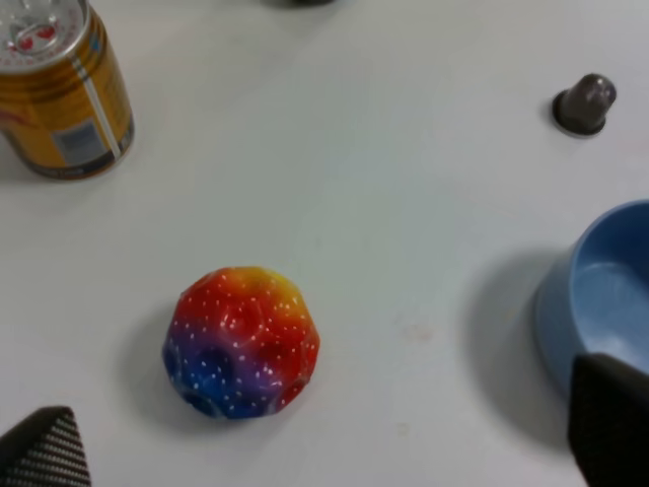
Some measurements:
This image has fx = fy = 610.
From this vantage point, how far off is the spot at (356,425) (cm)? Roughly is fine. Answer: 30
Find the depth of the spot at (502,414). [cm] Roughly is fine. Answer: 31
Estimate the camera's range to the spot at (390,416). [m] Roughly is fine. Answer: 0.30
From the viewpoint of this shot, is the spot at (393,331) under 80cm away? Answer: Yes.
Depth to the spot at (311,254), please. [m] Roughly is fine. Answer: 0.34
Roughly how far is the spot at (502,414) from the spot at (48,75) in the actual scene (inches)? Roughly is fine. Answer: 10
